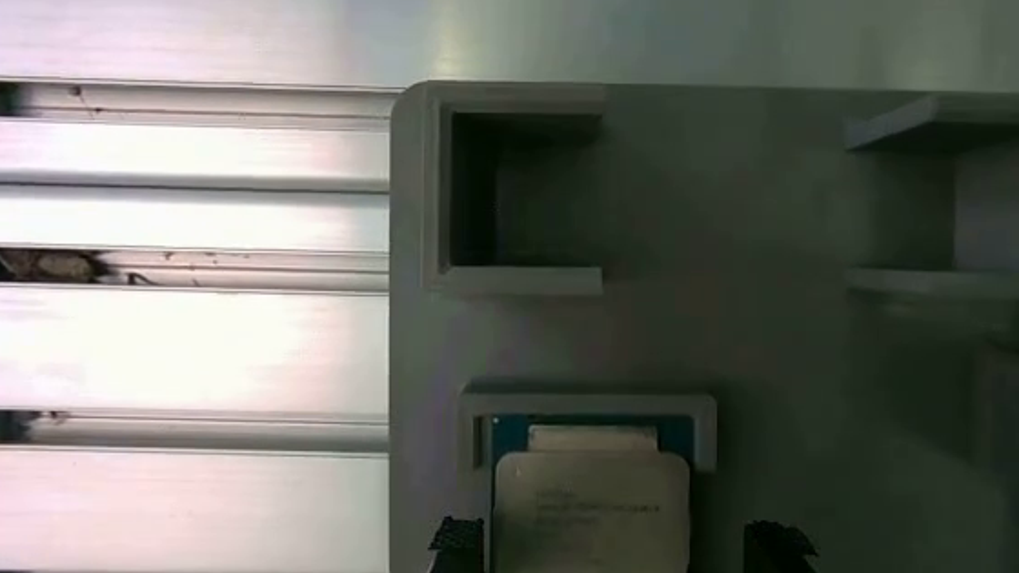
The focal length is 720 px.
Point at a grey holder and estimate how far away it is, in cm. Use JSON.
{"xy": [987, 186], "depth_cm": 15.8}
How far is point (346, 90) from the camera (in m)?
0.173
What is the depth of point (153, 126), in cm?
17.3
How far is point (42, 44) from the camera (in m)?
0.171
